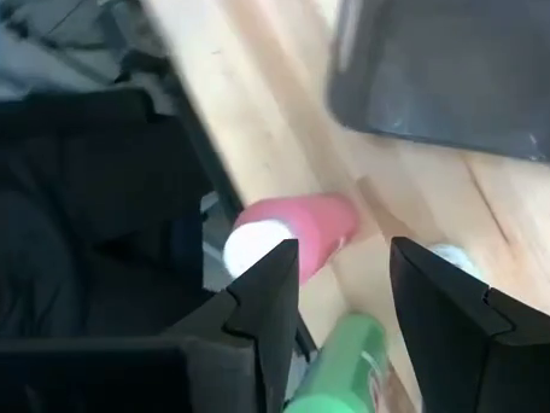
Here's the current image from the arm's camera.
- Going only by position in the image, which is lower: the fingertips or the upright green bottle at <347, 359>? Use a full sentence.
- The upright green bottle at <347, 359> is lower in the image.
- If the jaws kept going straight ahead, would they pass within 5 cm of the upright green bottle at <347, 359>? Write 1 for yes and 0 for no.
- 0
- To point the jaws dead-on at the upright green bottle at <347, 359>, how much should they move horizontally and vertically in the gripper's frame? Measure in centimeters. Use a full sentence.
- The in-plane displacement from the gripper axis to the upright green bottle at <347, 359> amounts to 0.9 cm right and 12.8 cm down.
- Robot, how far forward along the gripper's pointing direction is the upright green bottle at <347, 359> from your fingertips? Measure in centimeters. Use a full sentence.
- In the pointing direction, the distance still to close between the jaws and the upright green bottle at <347, 359> is 10.0 cm.
